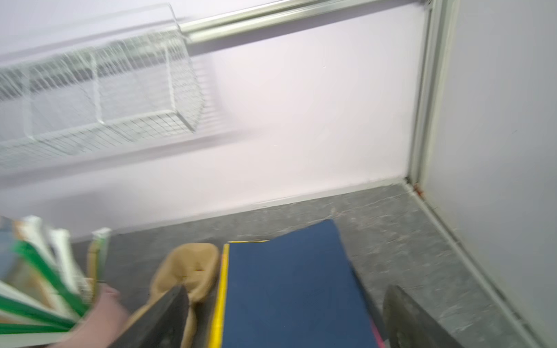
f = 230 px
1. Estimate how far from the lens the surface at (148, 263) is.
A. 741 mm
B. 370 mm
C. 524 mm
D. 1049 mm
C
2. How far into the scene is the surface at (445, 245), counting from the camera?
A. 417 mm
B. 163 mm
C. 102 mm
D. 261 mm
A
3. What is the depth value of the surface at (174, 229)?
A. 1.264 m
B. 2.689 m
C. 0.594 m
C
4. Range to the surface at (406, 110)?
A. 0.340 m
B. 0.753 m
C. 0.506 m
C
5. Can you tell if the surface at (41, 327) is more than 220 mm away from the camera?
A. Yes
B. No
A
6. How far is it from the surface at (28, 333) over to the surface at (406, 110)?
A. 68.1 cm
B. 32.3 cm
A
